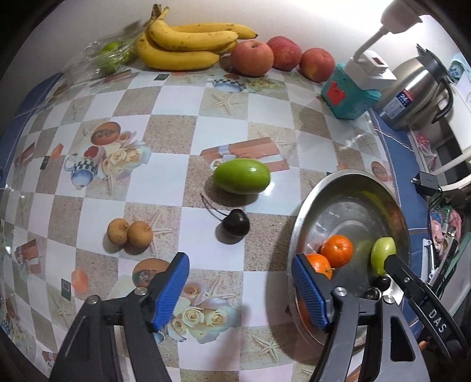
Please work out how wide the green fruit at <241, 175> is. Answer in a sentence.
The green fruit at <241, 175> is approximately 3.5 cm in width.
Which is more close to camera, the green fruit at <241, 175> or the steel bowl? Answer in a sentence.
The nearer to the camera, of the green fruit at <241, 175> and the steel bowl, is the green fruit.
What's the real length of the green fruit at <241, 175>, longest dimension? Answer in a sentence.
Based on the photo, the length of the green fruit at <241, 175> is estimated at 5.5 cm.
